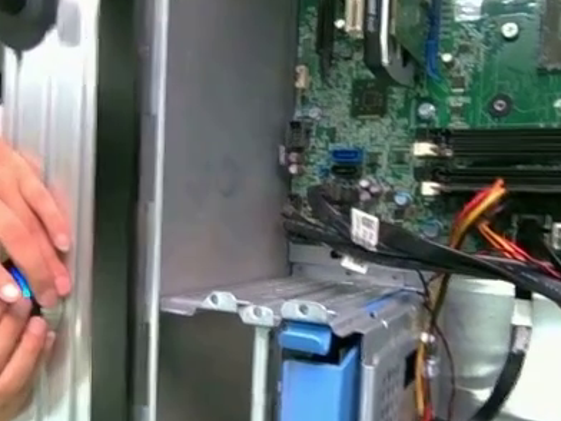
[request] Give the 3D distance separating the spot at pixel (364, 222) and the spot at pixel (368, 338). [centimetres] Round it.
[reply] approximately 7 cm
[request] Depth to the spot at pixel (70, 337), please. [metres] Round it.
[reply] approximately 0.46 m
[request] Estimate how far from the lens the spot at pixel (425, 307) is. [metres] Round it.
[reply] approximately 0.27 m
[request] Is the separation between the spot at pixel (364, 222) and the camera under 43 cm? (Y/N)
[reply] Y
